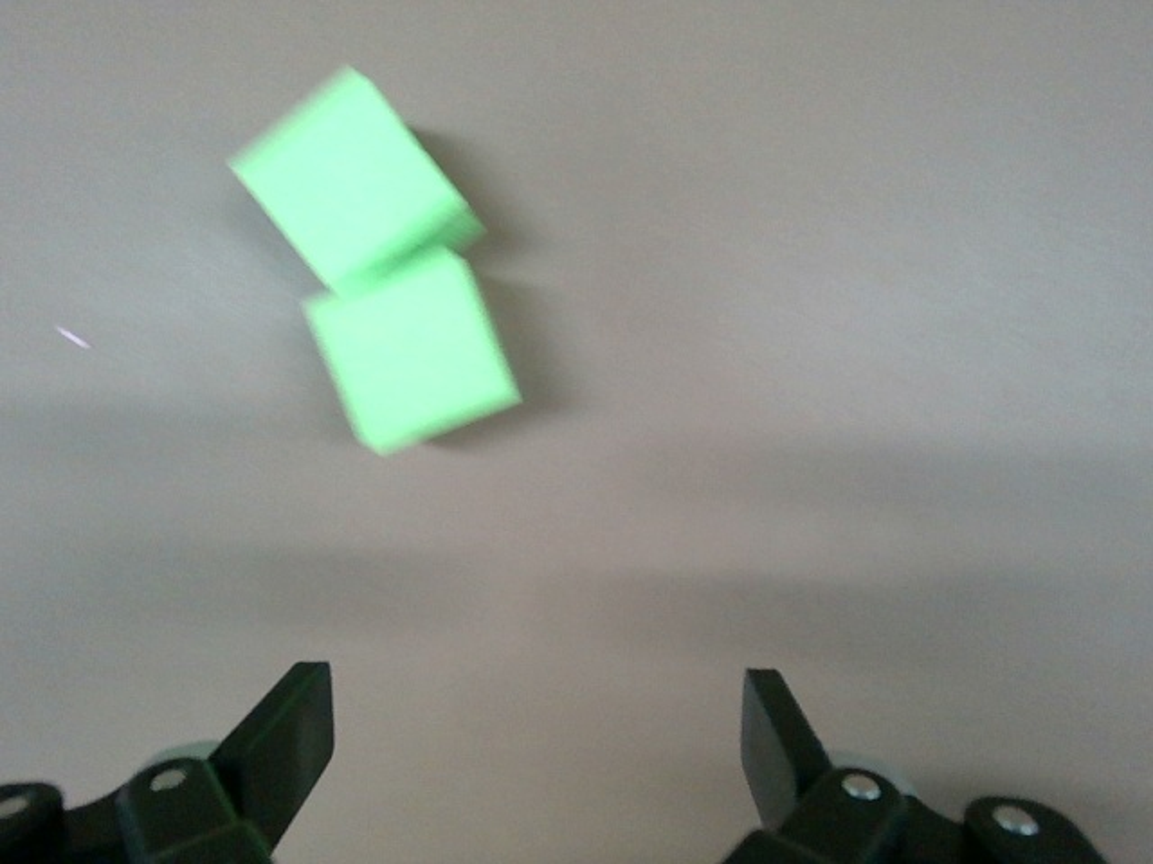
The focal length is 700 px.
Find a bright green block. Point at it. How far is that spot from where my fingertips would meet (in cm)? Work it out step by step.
Where the fingertips would meet: pixel (538, 703), depth: about 16.4 cm
Bright green block: pixel (409, 350), depth: about 27.4 cm
Ahead = object depth - fingertip depth = 27.4 - 16.4 = 11.0 cm
Right of the fingertips: about -5.7 cm
Down from the fingertips: about -9.7 cm
Total distance = sqrt(ahead^2 + right^2 + down^2) = sqrt(11.0^2 + (-5.7)^2 + (-9.7)^2) = 15.7 cm
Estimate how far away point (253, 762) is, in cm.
11.6
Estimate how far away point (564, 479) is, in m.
0.334
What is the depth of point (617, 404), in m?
0.331
